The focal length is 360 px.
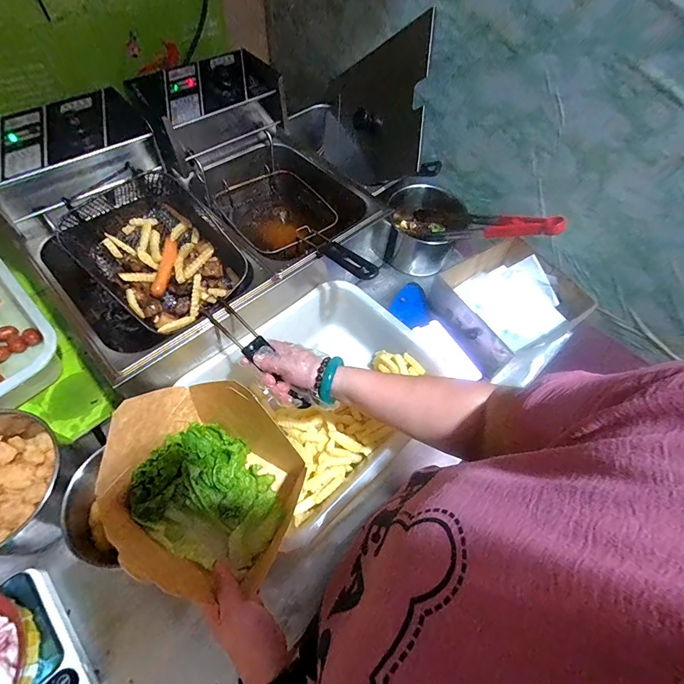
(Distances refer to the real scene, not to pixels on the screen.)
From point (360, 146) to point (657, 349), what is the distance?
76.0cm

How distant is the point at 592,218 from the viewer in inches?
24.81

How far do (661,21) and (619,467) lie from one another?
1.954 feet

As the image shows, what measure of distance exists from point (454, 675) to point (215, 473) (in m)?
0.327

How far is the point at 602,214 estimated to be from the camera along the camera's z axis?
614mm

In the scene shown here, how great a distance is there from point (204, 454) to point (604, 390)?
42.0 centimetres

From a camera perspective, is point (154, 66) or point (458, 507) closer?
point (458, 507)

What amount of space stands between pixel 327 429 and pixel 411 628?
0.349 m

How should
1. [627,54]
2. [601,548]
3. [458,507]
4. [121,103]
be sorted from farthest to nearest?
[121,103] > [627,54] > [458,507] > [601,548]

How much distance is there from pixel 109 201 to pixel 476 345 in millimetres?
667

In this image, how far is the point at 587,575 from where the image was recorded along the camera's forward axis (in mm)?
166

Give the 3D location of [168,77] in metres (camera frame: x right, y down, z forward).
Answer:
(-0.310, -0.472, 0.638)

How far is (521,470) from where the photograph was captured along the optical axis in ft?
0.803

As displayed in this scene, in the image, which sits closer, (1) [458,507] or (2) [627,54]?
(1) [458,507]

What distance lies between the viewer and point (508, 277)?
74.0cm

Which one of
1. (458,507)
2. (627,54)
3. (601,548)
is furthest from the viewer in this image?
(627,54)

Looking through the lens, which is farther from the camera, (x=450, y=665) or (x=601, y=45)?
(x=601, y=45)

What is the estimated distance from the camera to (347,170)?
92.8 cm

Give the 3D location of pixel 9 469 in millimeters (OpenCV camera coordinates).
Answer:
(-454, 174, 488)

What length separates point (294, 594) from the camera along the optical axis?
0.476 meters

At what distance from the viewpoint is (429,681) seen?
19.1 centimetres

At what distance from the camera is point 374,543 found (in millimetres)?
318

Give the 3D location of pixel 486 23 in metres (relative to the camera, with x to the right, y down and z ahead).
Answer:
(0.237, -0.522, 0.587)
